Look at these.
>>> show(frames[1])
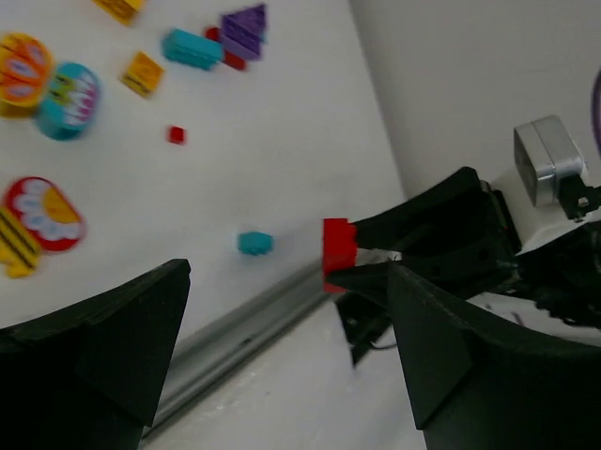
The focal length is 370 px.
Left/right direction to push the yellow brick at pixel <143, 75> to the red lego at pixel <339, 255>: right.
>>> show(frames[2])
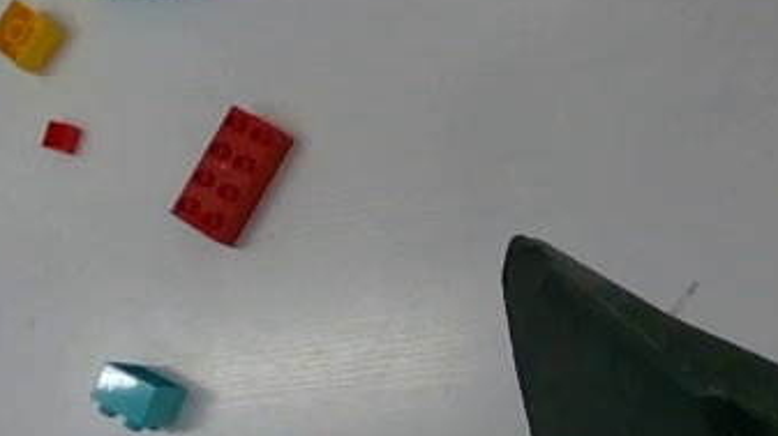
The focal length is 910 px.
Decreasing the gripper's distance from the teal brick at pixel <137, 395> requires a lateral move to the left.
